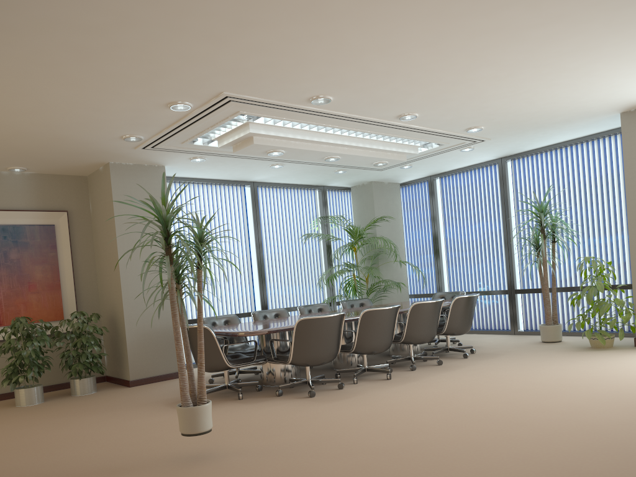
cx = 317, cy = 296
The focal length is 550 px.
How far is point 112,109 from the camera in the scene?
530 centimetres

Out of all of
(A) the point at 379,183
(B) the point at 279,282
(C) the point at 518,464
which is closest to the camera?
(C) the point at 518,464

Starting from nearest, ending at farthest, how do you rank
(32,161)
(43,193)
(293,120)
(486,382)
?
(486,382) < (293,120) < (32,161) < (43,193)

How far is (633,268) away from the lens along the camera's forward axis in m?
7.12

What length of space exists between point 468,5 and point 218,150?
4.14 metres

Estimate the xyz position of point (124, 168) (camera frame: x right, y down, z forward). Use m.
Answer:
(-2.64, -1.75, 7.46)

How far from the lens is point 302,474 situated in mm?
3471

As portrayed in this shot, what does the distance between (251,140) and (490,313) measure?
5.70 m

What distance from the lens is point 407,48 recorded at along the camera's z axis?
14.7ft

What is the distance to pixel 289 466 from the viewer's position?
363 cm

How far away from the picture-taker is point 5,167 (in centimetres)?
715

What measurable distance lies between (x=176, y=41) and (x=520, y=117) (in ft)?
15.1

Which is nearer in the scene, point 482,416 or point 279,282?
point 482,416

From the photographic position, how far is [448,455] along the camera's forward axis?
3.58 meters

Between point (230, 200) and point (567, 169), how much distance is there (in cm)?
551

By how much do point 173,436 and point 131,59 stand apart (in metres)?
3.06

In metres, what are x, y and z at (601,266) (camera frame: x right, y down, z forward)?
(3.73, -0.40, 7.21)

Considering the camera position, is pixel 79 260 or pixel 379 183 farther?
pixel 379 183

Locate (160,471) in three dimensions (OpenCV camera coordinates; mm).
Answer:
(-1085, 1201, 3773)

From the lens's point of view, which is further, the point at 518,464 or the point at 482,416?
the point at 482,416

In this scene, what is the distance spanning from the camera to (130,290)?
7452 millimetres

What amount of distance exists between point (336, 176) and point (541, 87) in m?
4.48

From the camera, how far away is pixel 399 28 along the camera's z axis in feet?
13.4
